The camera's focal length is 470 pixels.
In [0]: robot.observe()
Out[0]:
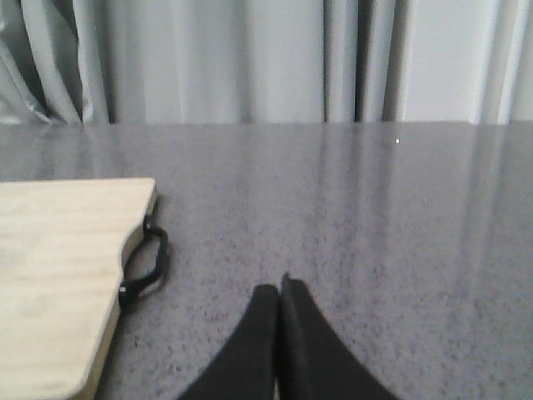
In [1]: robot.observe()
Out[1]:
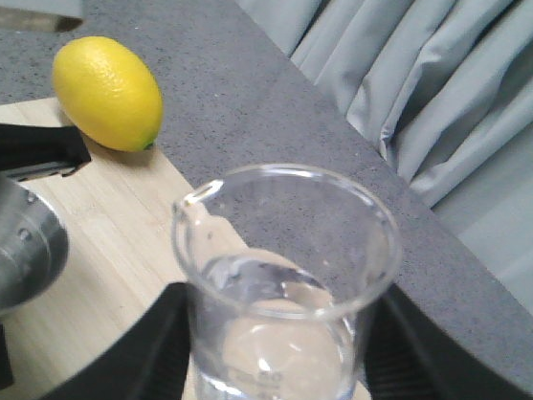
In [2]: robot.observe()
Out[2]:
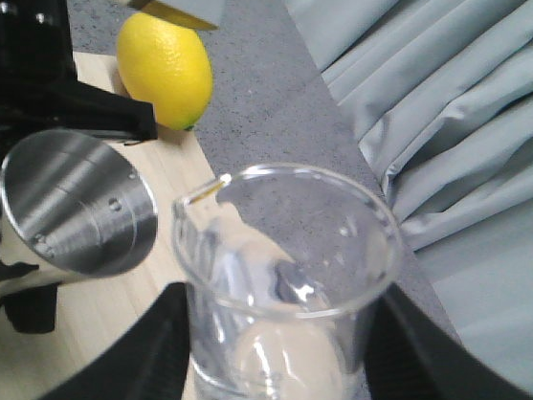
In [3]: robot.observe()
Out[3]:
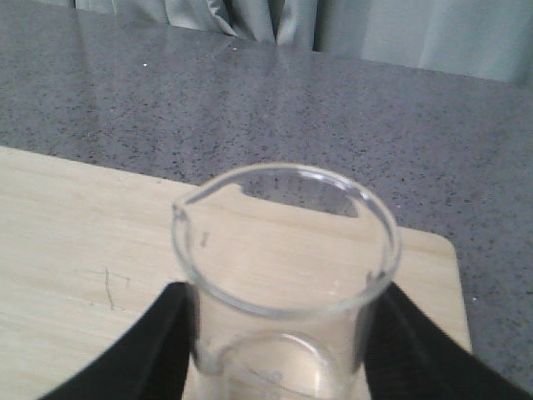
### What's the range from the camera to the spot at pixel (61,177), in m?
About 0.218 meters

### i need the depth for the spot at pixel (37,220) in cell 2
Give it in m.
About 0.132 meters

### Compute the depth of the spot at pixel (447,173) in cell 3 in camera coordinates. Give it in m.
About 0.288 meters

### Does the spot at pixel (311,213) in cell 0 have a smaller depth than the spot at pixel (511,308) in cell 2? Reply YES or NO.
YES

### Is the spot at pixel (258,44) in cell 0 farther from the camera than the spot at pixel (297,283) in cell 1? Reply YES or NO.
YES

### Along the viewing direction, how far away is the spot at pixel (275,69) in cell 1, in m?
About 0.619 meters

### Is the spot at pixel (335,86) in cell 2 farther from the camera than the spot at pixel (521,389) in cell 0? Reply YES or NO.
YES

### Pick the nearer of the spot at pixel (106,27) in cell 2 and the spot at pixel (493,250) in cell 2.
The spot at pixel (106,27) in cell 2

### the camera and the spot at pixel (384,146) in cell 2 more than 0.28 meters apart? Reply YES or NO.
YES

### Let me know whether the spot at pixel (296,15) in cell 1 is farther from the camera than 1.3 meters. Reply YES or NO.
NO

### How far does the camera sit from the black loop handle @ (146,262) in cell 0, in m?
About 0.345 meters

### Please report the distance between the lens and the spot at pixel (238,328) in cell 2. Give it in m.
About 0.098 meters

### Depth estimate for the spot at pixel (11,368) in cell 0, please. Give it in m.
About 0.219 meters

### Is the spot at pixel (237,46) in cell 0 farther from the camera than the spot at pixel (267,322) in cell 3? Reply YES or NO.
YES

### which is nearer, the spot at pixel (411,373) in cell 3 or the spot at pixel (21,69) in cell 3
The spot at pixel (411,373) in cell 3

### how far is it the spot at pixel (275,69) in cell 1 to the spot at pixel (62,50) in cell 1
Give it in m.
About 0.345 meters

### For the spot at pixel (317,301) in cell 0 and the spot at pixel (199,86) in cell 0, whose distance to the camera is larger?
The spot at pixel (199,86) in cell 0

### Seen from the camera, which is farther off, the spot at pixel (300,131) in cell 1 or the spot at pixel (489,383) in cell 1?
The spot at pixel (300,131) in cell 1

